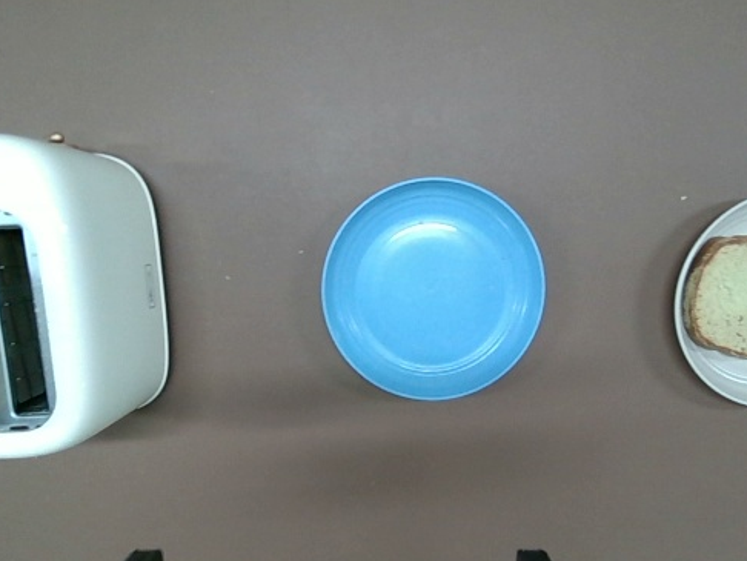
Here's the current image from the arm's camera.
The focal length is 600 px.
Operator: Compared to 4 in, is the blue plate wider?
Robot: Yes.
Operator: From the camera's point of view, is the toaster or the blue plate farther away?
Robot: The blue plate.
